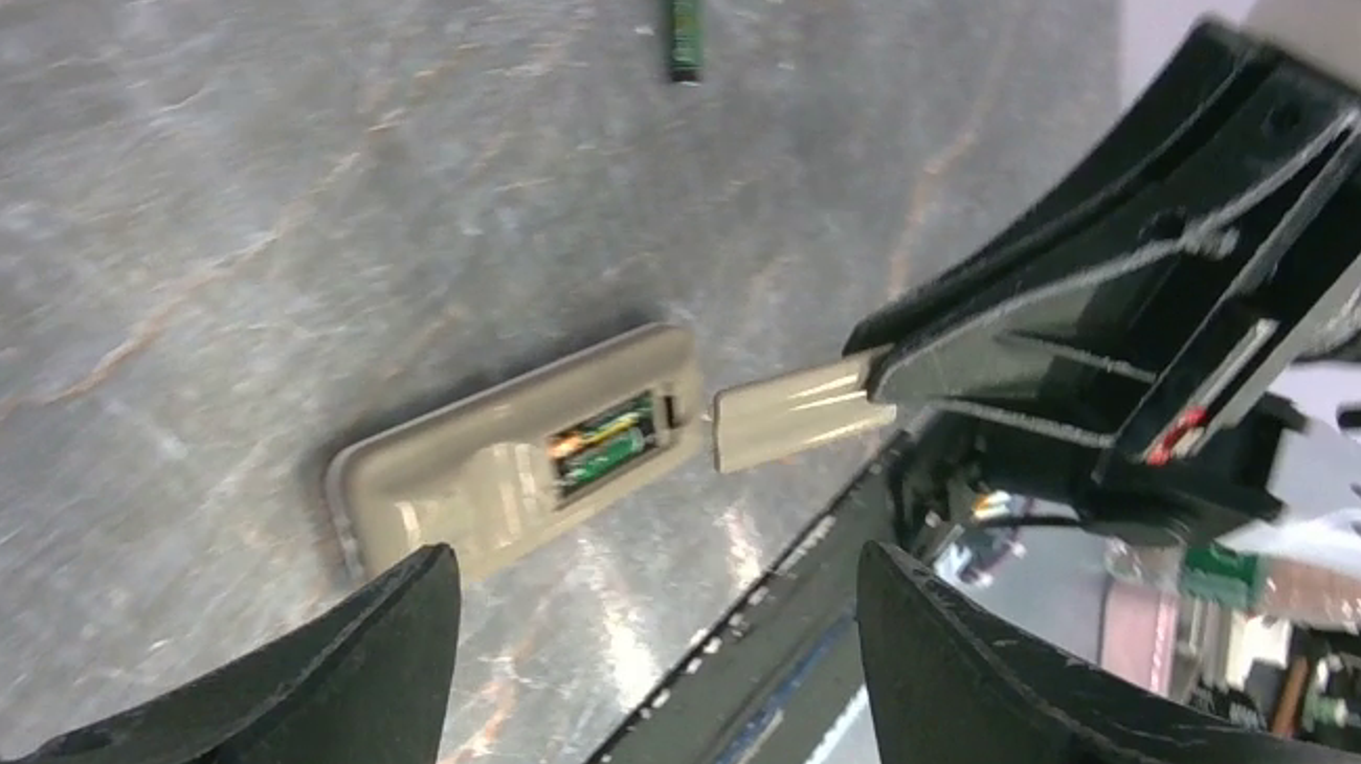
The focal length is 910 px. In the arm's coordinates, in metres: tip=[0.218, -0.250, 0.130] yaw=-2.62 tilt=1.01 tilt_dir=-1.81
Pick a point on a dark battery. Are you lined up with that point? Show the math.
Dark battery: at (694, 19)
Spot straight below the gripper: (308, 457)
Gap right in the image ~ 0.137 m
Gap up in the image ~ 0.122 m
Image right, in the arm's axes = (cos(yaw), sin(yaw)) = (cos(-2.62), sin(-2.62)) = (-0.867, -0.498)
Image up, in the arm's axes = (-sin(yaw), cos(yaw)) = (0.498, -0.867)
Move = gap right * image right + gap up * image up = 0.137 * (-0.867, -0.498) + 0.122 * (0.498, -0.867) = (-0.058, -0.174) m
Target = tip + move = (0.218, -0.250) + (-0.058, -0.174) = (0.160, -0.424) m
Length of the move = sqrt((-0.058)**2 + (-0.174)**2) = 0.183 m
Lined up (within 0.02 m)? 0.183 >= 0.02, so no
